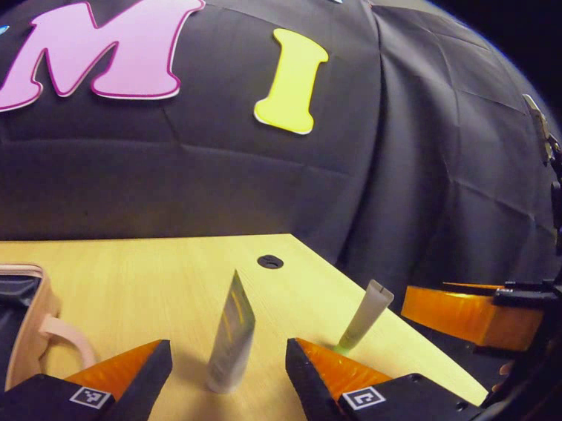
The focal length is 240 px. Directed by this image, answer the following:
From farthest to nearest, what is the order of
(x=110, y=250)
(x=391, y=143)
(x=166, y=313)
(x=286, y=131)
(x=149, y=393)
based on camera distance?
(x=391, y=143) → (x=286, y=131) → (x=110, y=250) → (x=166, y=313) → (x=149, y=393)

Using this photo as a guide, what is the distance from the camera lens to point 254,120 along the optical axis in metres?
0.421

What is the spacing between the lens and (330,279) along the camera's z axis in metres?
0.441

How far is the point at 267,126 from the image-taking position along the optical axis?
0.441 metres

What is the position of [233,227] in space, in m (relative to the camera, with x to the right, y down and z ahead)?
(-0.102, 0.042, 0.503)

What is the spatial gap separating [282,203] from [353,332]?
0.364 metres

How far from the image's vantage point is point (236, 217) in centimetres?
49.3

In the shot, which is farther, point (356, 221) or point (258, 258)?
point (356, 221)

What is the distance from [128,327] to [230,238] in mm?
330

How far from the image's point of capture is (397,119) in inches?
23.32

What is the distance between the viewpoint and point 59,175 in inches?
10.55

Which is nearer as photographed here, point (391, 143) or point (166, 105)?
point (166, 105)

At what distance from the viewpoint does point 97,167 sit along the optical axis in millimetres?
307

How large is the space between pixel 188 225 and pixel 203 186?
97 mm

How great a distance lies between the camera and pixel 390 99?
59.0 centimetres

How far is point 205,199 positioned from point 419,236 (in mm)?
564

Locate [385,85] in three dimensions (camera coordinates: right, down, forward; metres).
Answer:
(0.344, -0.436, 0.587)

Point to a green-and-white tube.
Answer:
(232, 335)

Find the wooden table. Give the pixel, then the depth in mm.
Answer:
(171, 276), 340 mm
